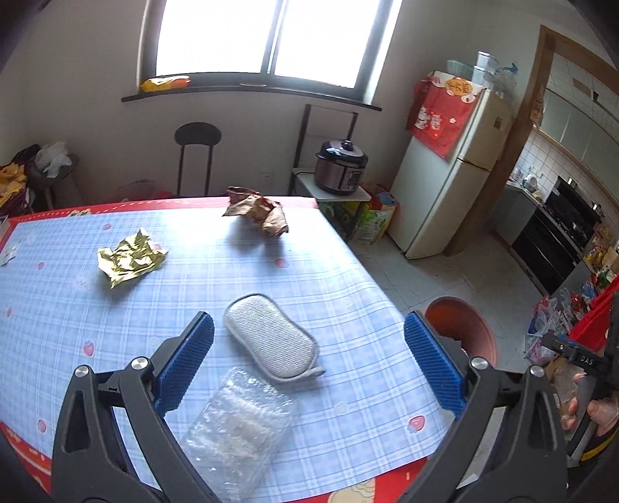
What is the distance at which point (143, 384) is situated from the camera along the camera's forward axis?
52 millimetres

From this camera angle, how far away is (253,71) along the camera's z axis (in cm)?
109.2

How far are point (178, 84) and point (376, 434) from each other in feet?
4.776

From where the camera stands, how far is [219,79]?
40.16 inches

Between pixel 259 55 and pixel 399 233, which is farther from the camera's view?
pixel 399 233

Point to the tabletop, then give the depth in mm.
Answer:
(348,294), 431 mm

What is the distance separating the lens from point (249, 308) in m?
0.362

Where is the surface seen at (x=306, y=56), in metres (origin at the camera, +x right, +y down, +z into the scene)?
(-0.018, -1.192, 1.129)

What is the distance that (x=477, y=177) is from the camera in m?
1.318

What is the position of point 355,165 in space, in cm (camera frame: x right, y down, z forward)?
(24.2, -44.0, 120.3)

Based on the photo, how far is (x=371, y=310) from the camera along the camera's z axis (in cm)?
39.8

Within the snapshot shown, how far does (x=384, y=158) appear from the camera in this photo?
5.697 feet

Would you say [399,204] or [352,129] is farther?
[399,204]

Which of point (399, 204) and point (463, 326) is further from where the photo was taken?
point (399, 204)

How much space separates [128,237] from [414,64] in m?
1.869

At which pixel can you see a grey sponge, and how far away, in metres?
(273, 337), 0.335 metres

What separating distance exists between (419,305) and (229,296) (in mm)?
1397

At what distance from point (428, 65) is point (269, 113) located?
1246mm

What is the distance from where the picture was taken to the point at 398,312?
1.295 feet
